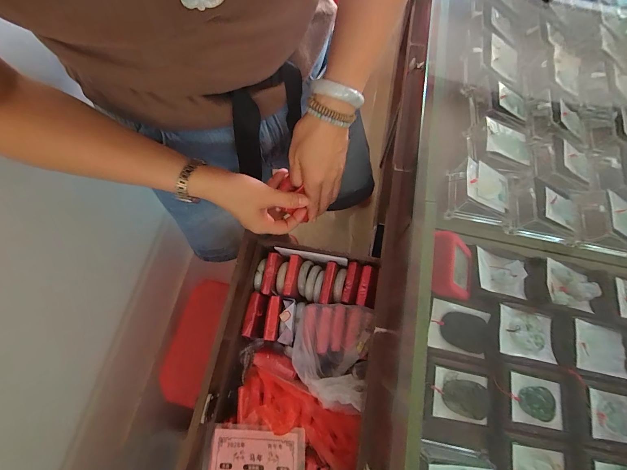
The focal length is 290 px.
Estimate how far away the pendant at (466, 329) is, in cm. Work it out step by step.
Edges: (440, 332), (487, 332)
Real size ≈ 5.4 cm
Size in pixels = 487 - 440 = 47 px
Depth = focal length × real size / size in pixels = 290 × 5.4 / 47 = 33.3 cm
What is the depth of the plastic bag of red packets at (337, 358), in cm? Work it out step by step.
Edges: (335, 303), (335, 410)
Real size ≈ 17.3 cm
Size in pixels = 410 - 303 = 107 px
Depth = focal length × real size / size in pixels = 290 × 17.3 / 107 = 46.9 cm
